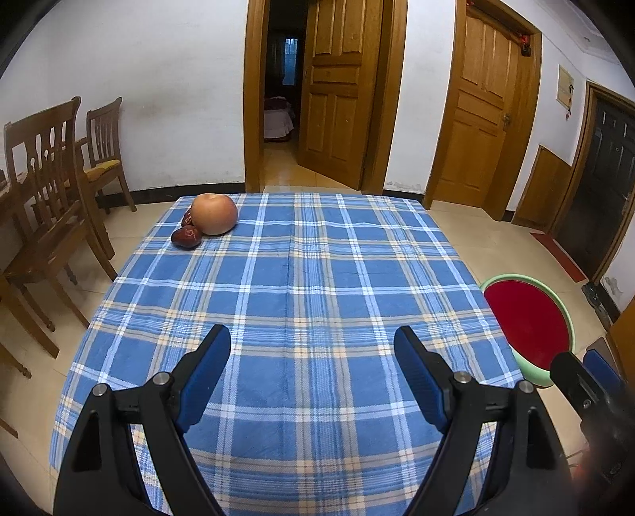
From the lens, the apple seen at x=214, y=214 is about 0.338 meters away.
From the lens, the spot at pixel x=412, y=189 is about 1.686 meters away.
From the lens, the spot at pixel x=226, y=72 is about 1.086 meters away.
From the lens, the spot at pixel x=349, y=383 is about 0.206 meters away.
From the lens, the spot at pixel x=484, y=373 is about 0.205 meters away.
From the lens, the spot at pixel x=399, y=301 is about 0.287 meters away.
